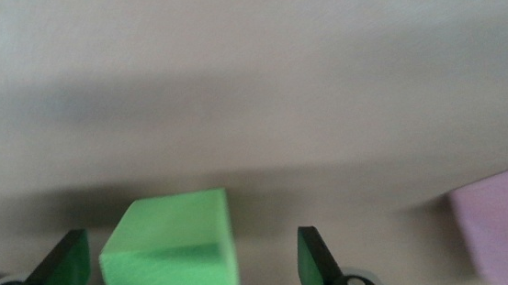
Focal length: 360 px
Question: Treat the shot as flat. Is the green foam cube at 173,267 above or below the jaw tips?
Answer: In the shot, the green foam cube at 173,267 is below the jaw tips.

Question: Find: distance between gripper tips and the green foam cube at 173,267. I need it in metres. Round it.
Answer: The gap is 0.02 metres.

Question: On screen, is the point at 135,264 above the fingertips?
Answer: No.

